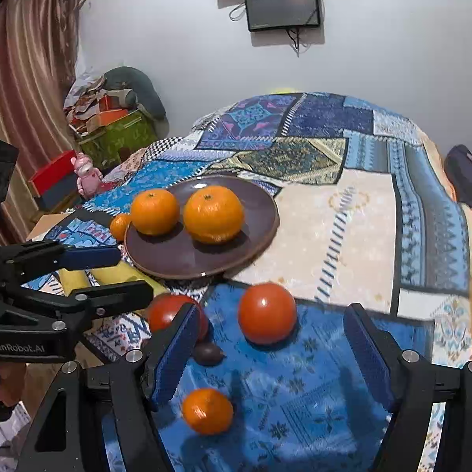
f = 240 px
Would you say the small orange fruit seen at (213, 213) is narrower than 3 cm?
A. No
B. Yes

A

Relative to the dark brown plate seen at (171, 255), where is the small orange fruit seen at (213, 213) along the camera's left/right, up/down and forward/back axes?
A. left: 5.6 cm, up: 4.5 cm and back: 2.2 cm
B. right: 5.6 cm, up: 4.5 cm and back: 2.2 cm
C. left: 5.6 cm, down: 4.5 cm and back: 2.2 cm
D. right: 5.6 cm, down: 4.5 cm and back: 2.2 cm

B

